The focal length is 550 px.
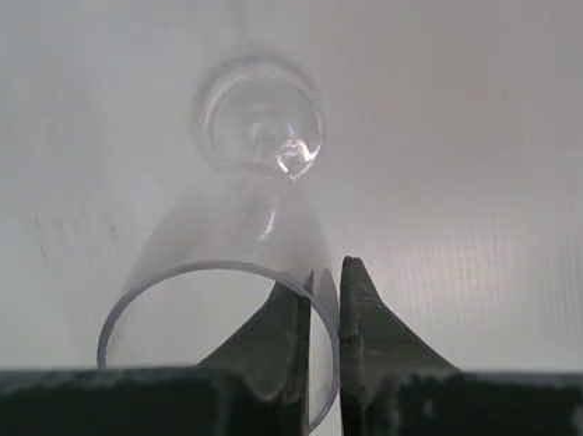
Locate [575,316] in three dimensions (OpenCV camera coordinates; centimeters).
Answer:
(19.0, 6.6, 35.1)

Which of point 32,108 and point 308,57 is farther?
point 32,108

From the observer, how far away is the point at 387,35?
0.299 meters

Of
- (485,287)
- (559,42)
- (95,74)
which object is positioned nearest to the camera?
(559,42)

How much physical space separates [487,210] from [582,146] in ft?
0.223

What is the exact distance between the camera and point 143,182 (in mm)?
338

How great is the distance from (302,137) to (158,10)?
106 millimetres

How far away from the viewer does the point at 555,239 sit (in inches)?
13.13

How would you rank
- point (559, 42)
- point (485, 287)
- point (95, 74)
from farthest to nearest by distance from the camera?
point (485, 287) → point (95, 74) → point (559, 42)

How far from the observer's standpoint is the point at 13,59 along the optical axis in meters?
0.318

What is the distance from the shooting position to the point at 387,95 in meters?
0.310

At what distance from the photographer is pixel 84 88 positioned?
32.1 centimetres

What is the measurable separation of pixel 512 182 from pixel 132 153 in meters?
0.231

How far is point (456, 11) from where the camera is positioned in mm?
292

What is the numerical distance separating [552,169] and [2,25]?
33.0 centimetres

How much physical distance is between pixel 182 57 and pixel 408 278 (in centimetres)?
19.3

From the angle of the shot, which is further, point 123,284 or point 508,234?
point 123,284

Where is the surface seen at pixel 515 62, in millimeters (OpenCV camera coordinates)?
(128, -89, 299)

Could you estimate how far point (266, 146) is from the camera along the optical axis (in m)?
0.325

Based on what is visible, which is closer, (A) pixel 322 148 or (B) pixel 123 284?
(A) pixel 322 148

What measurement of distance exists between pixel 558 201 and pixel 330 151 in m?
0.145

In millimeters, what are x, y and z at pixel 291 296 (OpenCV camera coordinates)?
(0, 17, 115)

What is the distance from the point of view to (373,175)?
32.7cm
